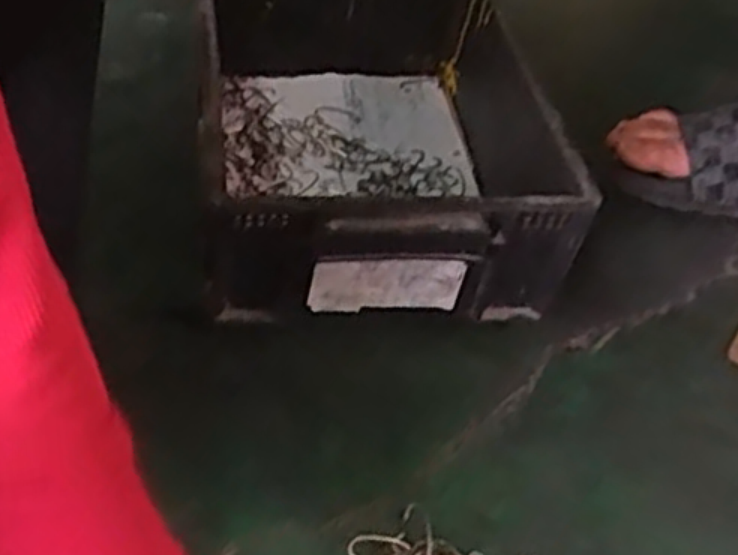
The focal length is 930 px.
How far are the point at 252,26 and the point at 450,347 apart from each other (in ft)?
1.144

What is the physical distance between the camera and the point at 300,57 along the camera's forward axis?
0.840 meters

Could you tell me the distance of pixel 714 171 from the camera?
81.5 cm

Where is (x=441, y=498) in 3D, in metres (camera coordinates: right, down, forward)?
(0.042, 0.135, 0.576)

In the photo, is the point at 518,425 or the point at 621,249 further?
the point at 621,249

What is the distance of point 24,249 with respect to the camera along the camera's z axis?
0.260 m

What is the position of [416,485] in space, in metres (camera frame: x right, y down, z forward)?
(0.027, 0.128, 0.579)

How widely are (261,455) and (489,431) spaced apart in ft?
0.518

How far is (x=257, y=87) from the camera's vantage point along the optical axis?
0.837m

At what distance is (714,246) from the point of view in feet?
2.683

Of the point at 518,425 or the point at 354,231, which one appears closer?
the point at 354,231

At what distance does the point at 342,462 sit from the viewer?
0.585 metres

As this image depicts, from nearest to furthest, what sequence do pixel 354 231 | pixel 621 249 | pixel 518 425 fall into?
pixel 354 231 < pixel 518 425 < pixel 621 249

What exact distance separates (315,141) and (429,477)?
335 millimetres

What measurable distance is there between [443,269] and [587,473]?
163 millimetres

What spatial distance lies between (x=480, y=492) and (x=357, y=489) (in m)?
0.077

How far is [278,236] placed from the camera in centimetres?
58.5

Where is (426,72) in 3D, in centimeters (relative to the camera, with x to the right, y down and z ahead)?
(4.7, -18.5, 87.7)

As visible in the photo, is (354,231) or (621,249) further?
(621,249)

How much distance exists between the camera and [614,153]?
82.6 centimetres

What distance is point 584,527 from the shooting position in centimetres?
60.7

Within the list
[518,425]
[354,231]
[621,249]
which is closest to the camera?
[354,231]

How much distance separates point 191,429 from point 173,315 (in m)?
0.099
